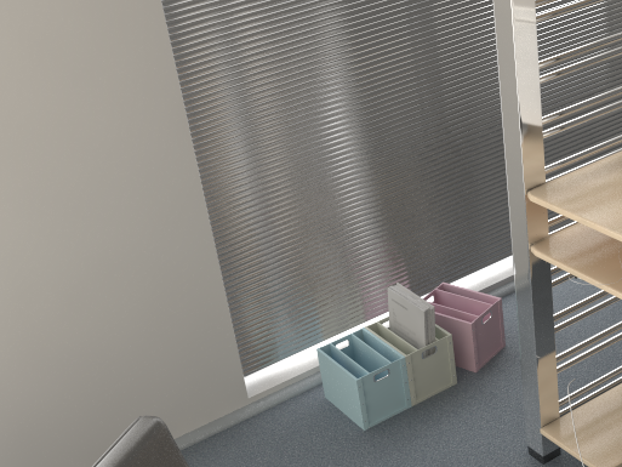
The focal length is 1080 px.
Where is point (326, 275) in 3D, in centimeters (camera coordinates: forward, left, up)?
(366, -6, -14)

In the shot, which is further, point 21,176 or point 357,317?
point 357,317

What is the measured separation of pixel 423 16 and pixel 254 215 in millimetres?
860

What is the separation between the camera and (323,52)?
11.1ft

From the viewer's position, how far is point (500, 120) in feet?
12.6

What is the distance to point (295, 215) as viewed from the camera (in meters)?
3.52

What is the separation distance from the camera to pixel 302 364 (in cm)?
370

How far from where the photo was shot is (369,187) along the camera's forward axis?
3632 millimetres

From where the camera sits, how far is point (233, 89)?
3258mm

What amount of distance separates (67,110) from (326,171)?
91cm

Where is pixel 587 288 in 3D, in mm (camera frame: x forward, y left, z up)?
(3944, -1031, -204)

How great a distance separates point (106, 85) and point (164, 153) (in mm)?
267

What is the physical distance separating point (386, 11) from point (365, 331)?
1.05 meters

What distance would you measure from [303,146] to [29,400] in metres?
1.13

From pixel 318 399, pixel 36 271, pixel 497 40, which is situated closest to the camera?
pixel 497 40

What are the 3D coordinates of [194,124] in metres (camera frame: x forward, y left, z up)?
(3.23, 0.34, 0.32)

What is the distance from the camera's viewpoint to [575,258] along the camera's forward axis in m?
2.68

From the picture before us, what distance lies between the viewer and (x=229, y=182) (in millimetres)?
3352

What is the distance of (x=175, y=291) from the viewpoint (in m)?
3.30

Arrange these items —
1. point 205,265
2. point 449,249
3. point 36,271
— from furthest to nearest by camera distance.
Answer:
point 449,249, point 205,265, point 36,271

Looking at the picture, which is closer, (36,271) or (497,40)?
(497,40)

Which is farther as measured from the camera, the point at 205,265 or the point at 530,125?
the point at 205,265

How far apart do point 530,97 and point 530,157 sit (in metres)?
0.16
